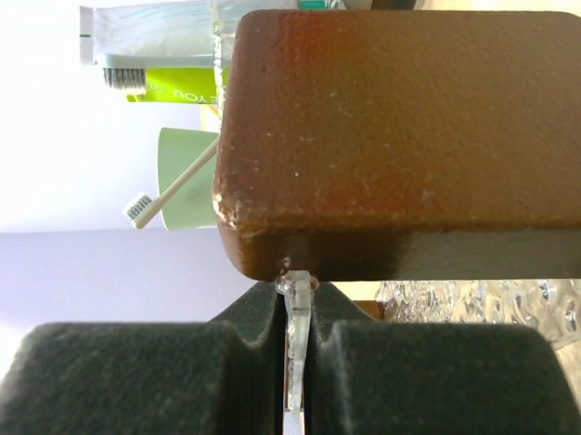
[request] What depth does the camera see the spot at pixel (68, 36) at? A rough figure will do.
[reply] Close to 20 in.
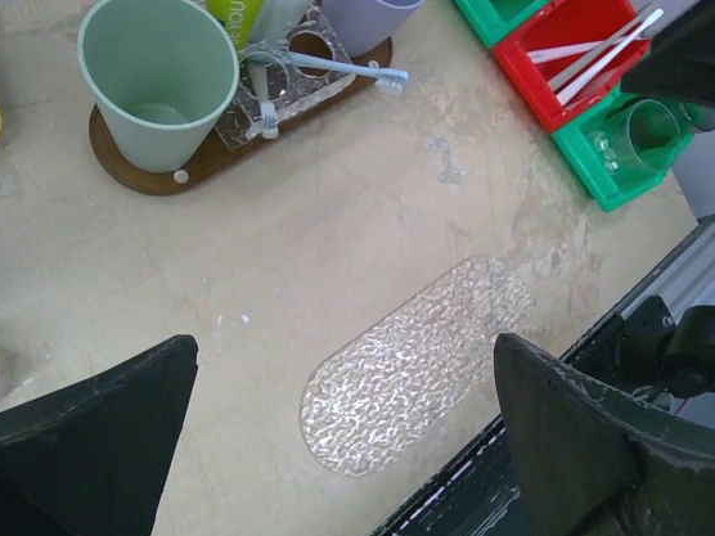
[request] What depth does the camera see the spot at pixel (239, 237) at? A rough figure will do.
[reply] Close to 18 in.
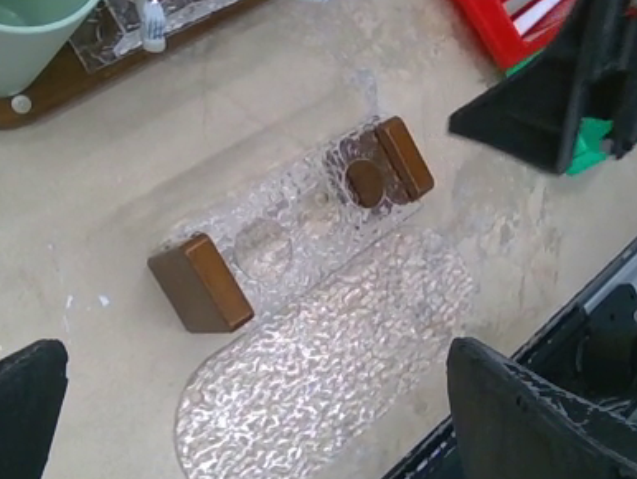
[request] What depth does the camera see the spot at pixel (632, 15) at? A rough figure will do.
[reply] Close to 13 in.
